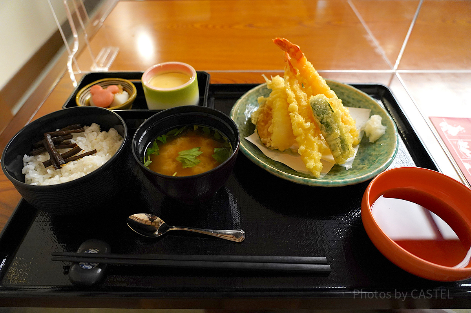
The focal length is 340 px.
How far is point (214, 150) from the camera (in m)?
0.363
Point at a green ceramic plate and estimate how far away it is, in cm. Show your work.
Location: (337, 173)
Endpoints: (238, 128), (397, 151)
Apparent size = sqrt((397 - 238)^2 + (151 - 128)^2) = 161 px
True size: about 18.9 cm
Distance = focal length * true size / apparent size = 340 * 18.9 / 161 = 39.9 cm
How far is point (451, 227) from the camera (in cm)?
32.6
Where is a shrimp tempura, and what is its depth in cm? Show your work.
Location: (304, 124)
Endpoints: (286, 62), (318, 176)
Apparent size = sqrt((318 - 286)^2 + (176 - 62)^2) = 118 px
True size: about 13.6 cm
Distance = focal length * true size / apparent size = 340 * 13.6 / 118 = 39.2 cm
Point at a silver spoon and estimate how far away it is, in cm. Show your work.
Location: (161, 228)
Endpoints: (126, 221), (244, 236)
Apparent size = sqrt((244 - 126)^2 + (236 - 221)^2) = 119 px
True size: about 11.7 cm
Distance = focal length * true size / apparent size = 340 * 11.7 / 119 = 33.4 cm
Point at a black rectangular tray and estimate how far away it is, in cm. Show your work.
Location: (138, 84)
Endpoints: (72, 92), (207, 88)
Apparent size = sqrt((207 - 72)^2 + (92 - 88)^2) = 135 px
True size: about 19.9 cm
Distance = focal length * true size / apparent size = 340 * 19.9 / 135 = 50.1 cm
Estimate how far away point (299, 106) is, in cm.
40.1
